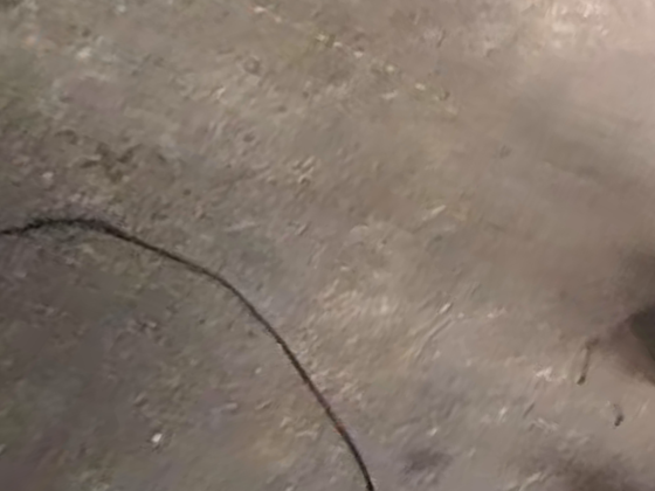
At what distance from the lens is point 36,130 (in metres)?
1.57

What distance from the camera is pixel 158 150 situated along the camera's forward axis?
4.976 ft

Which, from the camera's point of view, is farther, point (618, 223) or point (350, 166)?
point (350, 166)

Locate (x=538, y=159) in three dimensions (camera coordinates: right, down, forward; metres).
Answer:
(0.315, -0.130, 1.270)

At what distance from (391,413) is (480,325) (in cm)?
16.4

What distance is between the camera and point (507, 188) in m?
1.25

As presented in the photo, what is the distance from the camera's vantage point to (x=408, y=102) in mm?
1416

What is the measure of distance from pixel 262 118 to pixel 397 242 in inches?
14.10

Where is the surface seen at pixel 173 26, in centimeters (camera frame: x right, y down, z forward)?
(-25.6, -39.2, 169.1)

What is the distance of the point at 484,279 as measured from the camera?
1.18m

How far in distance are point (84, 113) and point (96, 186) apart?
157 millimetres

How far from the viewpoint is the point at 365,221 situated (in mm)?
1314

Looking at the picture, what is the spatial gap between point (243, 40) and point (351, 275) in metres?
0.56

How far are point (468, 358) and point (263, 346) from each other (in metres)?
0.28

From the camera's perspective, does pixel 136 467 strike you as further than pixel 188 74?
No

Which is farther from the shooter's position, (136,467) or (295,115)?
(295,115)

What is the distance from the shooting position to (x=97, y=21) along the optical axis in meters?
1.74

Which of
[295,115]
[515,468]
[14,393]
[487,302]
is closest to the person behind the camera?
[515,468]

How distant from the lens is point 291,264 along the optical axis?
51.67 inches

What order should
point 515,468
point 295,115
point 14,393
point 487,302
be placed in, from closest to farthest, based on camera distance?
point 515,468 < point 487,302 < point 14,393 < point 295,115

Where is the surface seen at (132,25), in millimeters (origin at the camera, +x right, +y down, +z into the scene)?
(-330, -397, 1724)

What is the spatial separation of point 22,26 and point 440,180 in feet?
2.91

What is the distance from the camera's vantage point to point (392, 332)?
1.19 metres
